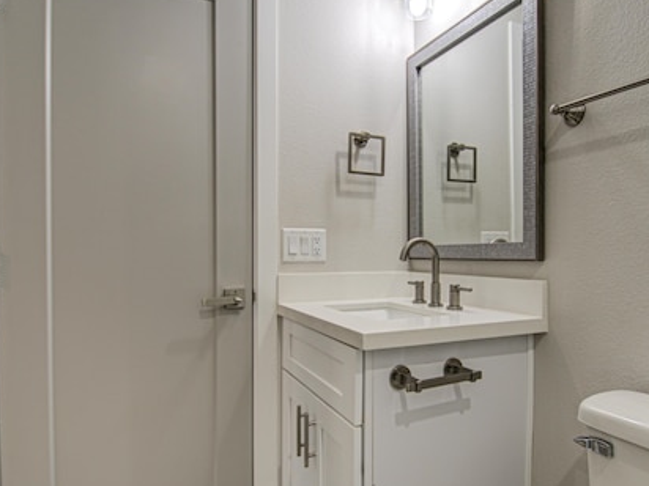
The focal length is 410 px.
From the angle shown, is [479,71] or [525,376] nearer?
[525,376]

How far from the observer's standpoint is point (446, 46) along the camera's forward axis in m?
1.46

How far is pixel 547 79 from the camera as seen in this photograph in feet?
3.60

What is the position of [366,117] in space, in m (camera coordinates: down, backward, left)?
(-0.50, -1.64, -0.17)

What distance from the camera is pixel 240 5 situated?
1462mm

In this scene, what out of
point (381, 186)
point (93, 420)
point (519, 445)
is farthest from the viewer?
point (381, 186)

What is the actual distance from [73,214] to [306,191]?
733mm

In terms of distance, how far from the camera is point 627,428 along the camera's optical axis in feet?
2.31

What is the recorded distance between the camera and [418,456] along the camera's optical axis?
985 millimetres

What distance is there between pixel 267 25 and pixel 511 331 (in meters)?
1.30

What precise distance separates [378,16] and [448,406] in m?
1.48

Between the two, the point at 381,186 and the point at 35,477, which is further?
the point at 381,186

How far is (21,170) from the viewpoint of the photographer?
4.17 ft

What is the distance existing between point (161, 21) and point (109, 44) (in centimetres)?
18

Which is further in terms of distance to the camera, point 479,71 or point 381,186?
point 381,186

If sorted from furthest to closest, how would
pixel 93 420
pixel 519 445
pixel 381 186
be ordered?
pixel 381 186 > pixel 93 420 > pixel 519 445

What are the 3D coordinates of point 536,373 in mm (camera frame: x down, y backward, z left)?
(368, -1121, -600)

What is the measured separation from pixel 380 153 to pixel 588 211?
841 millimetres

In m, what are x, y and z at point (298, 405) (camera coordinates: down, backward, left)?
(0.51, -1.32, 0.07)

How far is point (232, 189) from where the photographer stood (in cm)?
145

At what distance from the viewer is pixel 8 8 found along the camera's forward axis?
126 cm

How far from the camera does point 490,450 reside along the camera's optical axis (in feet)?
3.50

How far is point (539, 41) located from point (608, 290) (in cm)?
69
